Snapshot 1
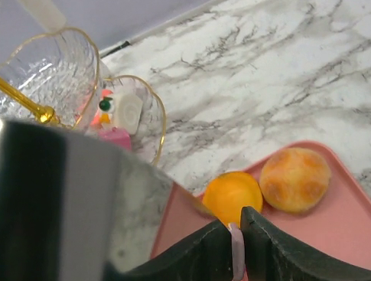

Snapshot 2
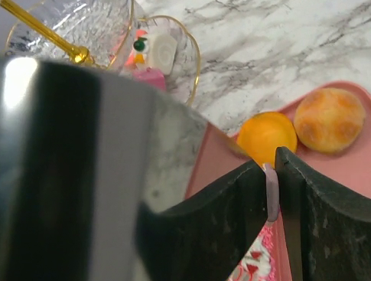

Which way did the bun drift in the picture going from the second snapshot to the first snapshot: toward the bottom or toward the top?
Toward the bottom.
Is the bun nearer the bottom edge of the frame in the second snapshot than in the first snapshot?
No.
